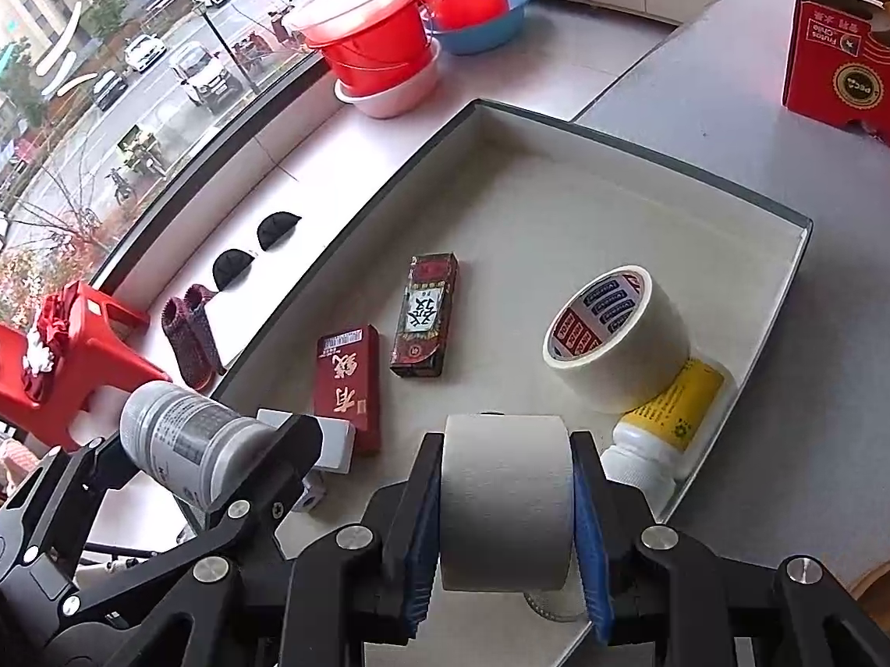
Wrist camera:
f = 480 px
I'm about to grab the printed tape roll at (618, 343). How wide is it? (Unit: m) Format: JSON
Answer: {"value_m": 0.048}
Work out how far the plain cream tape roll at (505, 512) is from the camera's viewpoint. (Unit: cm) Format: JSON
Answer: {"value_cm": 10.5}
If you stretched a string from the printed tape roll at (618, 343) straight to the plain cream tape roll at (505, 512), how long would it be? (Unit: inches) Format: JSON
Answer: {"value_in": 2.9}
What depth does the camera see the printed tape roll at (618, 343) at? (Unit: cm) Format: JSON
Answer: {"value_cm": 15.8}
